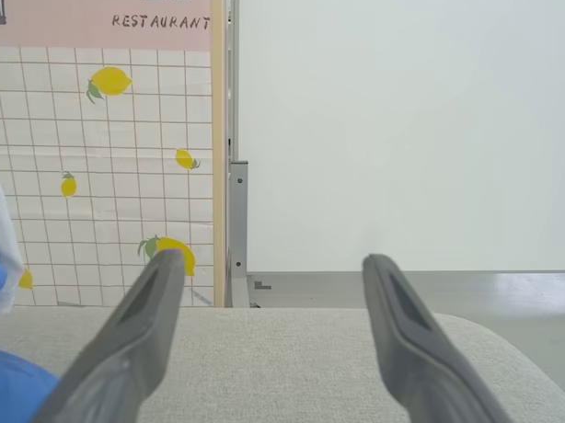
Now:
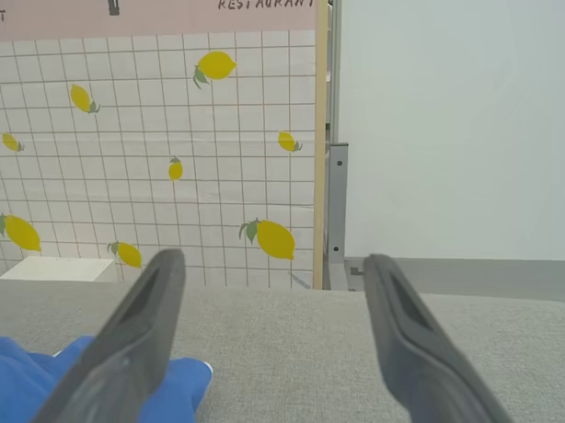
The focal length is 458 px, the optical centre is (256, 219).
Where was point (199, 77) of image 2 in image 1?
[93, 92]
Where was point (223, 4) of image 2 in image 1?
[117, 20]
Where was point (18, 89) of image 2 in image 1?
out of view
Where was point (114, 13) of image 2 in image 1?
[0, 22]
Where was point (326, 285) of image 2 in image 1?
[228, 300]
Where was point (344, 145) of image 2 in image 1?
[244, 163]
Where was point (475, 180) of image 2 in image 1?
[364, 198]
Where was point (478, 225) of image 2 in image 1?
[368, 240]
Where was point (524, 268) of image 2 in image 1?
[409, 279]
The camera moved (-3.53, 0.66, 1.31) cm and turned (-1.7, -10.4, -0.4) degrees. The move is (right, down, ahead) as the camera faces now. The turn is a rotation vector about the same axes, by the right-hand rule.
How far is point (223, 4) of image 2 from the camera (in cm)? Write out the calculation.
Match in image 1: (117, 20)
Lens distortion: small
Corrected for the turn = (117, 20) rotated by (1.7, 10.4, 0.4) degrees = (204, 11)
Disparity in x = 204 − 223 = -19 px
Pixels from centre = 204 − 256 = -52 px
Depth = (focal length × move right − pixels from centre × move ahead) ÷ disparity = (458 × (-3.53) − (-52) × 1.31) ÷ (-19) = (-1616.74 − (-68.12)) ÷ (-19) = -1548.62 ÷ (-19) = 81.5 cm
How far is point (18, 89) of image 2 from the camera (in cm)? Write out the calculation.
Match in image 1: out of view, so can't triangulate
Depth ≈ 92.1 cm
